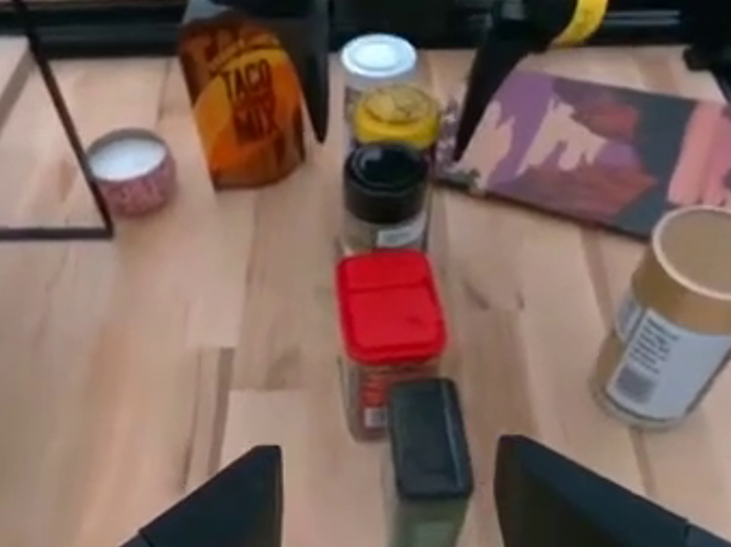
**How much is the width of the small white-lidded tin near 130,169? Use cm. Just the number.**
5.4

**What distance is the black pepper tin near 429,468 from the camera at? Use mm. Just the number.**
284

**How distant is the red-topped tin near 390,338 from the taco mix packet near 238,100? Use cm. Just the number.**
22.8

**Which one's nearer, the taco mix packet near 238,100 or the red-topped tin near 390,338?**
red-topped tin

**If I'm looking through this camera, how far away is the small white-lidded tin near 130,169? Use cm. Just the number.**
47.5

